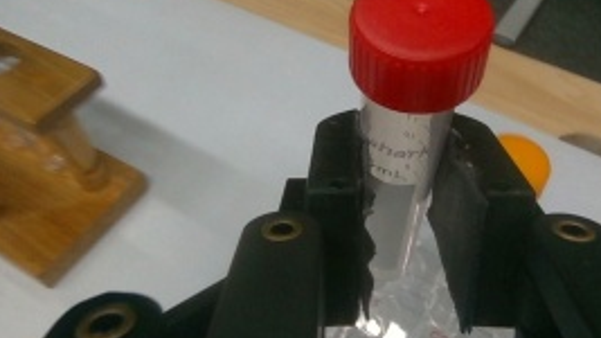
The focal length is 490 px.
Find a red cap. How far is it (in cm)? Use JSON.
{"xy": [422, 14], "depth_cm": 6.8}
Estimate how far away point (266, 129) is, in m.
0.30
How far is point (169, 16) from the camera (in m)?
0.38
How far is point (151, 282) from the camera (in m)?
0.23
